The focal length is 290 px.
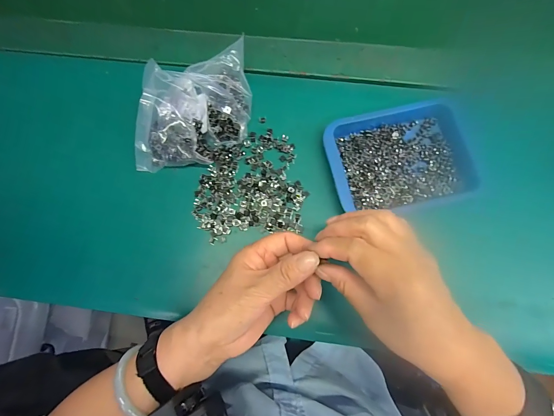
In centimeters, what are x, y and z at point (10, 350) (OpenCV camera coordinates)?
(-58.9, 31.3, 62.3)

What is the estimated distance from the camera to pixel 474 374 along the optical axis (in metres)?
0.202

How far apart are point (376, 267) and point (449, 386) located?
9.8 centimetres

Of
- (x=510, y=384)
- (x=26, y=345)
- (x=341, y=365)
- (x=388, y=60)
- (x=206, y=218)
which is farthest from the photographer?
(x=26, y=345)

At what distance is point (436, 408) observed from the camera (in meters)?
0.225

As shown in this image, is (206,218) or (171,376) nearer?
(171,376)

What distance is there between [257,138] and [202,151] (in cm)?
6.6

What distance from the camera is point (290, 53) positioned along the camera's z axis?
1.205 feet

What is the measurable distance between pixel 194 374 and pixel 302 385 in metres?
0.181

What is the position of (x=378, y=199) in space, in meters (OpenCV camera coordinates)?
(0.111, -0.010, 0.325)

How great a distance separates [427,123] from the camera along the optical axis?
1.147 ft

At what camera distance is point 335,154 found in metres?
0.322

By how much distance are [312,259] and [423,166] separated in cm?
19.2

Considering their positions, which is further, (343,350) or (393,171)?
(343,350)

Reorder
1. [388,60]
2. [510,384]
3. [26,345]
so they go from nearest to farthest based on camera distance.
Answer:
[510,384] < [388,60] < [26,345]

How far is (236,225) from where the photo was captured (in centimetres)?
32.0

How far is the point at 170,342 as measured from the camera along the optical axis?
0.234 metres

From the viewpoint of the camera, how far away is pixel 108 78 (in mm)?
652

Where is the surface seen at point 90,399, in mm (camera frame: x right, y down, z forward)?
(-165, 168, 250)

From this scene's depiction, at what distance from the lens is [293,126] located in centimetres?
35.2

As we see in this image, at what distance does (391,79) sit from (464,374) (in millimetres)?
310

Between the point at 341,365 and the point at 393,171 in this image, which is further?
the point at 341,365

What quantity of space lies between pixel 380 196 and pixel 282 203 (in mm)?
108
